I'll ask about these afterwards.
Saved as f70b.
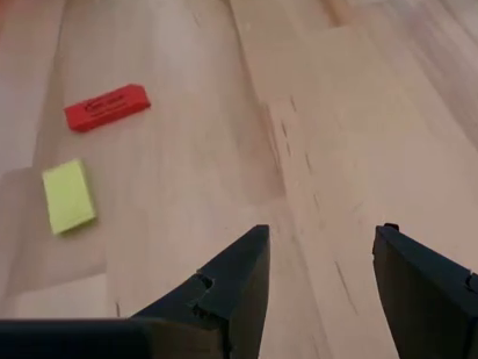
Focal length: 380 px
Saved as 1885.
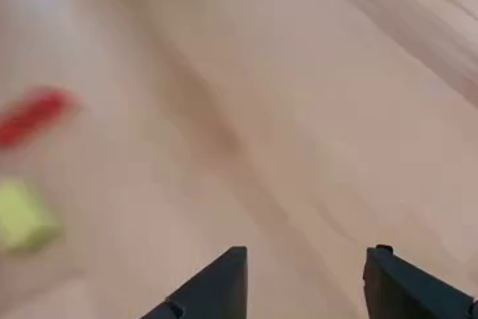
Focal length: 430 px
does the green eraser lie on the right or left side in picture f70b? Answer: Left
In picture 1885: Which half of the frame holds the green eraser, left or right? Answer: Left
